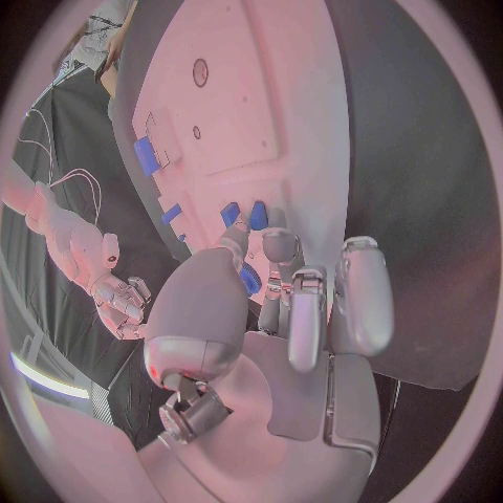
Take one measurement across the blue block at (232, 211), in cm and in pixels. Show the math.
True span ~ 2.1 cm
Edges: (223, 220), (238, 206)
Apparent span = sqrt((238 - 223)**2 + (220 - 206)**2) = 21 px
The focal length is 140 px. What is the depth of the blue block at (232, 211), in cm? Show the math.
Depth = focal length * true span / apparent span = 140 * 2.1 / 21 = 14.0 cm
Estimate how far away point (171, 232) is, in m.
0.473
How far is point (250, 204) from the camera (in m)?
0.145
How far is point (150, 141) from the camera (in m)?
0.194
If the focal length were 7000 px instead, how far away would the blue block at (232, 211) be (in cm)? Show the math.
Depth = focal length * true span / apparent span = 7000 * 2.1 / 21 = 700.0 cm
